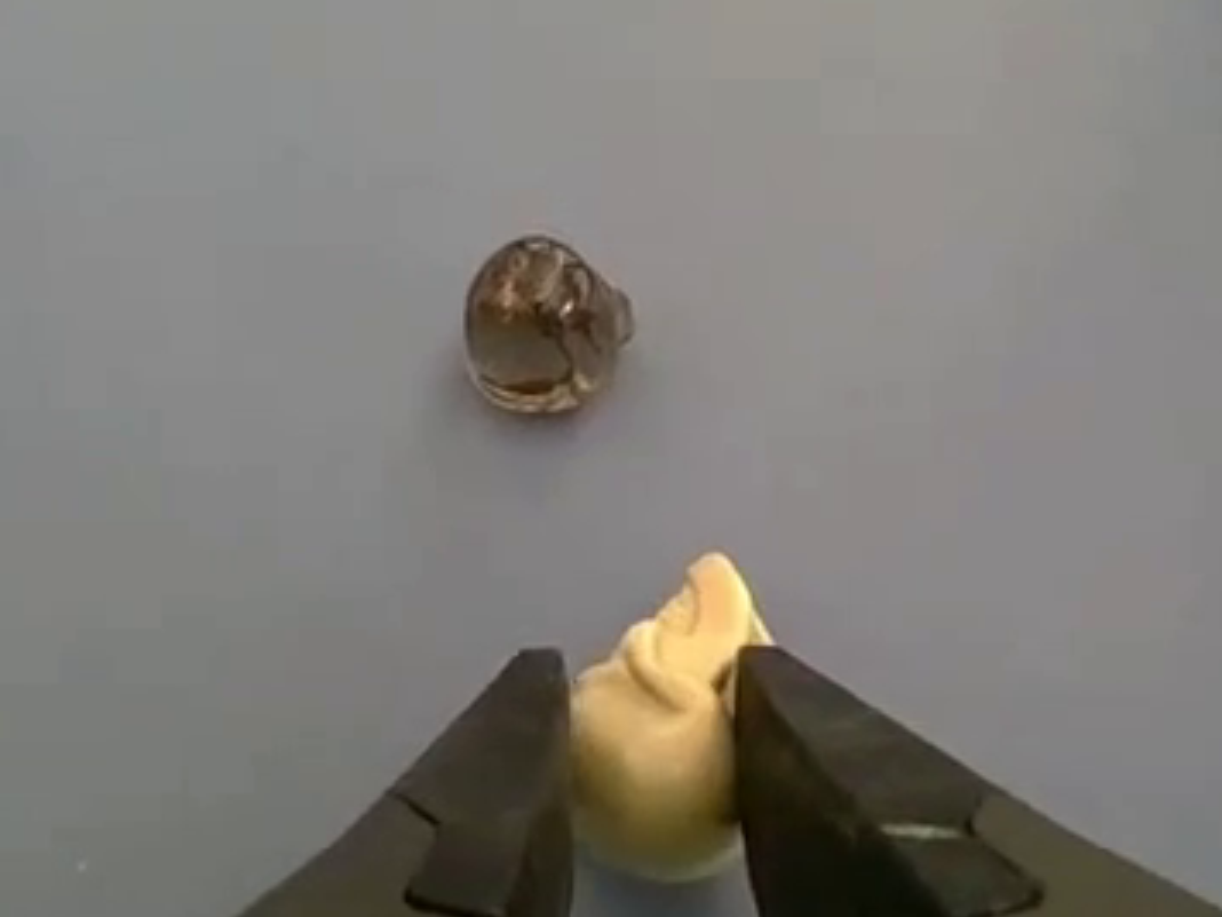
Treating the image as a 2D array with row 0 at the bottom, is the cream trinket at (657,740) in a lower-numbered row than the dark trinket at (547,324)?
yes

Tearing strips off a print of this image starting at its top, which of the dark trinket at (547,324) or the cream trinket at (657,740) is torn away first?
the dark trinket

